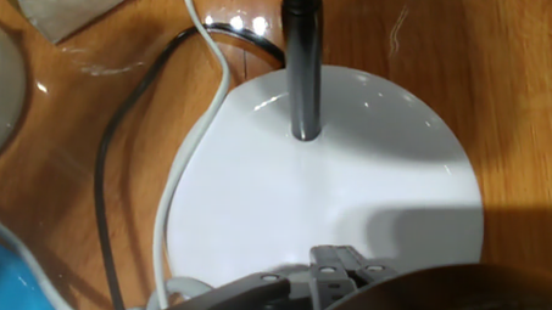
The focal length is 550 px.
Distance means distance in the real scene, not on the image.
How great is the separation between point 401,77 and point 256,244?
0.118 m

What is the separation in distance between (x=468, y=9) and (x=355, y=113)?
0.098 metres

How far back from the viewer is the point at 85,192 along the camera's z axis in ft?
0.897

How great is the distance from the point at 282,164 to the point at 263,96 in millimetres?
35

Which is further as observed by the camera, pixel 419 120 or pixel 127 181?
pixel 127 181

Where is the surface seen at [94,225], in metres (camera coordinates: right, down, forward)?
(-0.089, 0.035, 0.268)

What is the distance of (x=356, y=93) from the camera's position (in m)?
0.258

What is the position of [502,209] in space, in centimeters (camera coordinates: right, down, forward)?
(10.4, 2.5, 26.5)

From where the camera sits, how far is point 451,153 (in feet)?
0.817

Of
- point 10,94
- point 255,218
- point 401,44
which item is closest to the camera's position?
point 255,218

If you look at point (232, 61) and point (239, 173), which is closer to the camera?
point (239, 173)

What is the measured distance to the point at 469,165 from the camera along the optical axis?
248mm

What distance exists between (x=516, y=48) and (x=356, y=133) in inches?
4.13

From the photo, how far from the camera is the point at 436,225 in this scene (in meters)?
0.238

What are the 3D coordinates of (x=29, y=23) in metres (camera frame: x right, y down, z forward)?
(-0.140, -0.075, 0.303)

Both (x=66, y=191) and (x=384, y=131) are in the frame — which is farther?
(x=66, y=191)

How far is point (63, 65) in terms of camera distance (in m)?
0.296

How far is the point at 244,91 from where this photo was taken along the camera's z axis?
10.20 inches

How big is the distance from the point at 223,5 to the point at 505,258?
19.1cm

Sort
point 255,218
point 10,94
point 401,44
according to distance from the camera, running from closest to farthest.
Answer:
point 255,218, point 10,94, point 401,44

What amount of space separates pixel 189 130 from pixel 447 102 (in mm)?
131

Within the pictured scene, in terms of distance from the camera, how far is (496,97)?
11.09 inches

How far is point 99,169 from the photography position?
0.246 m
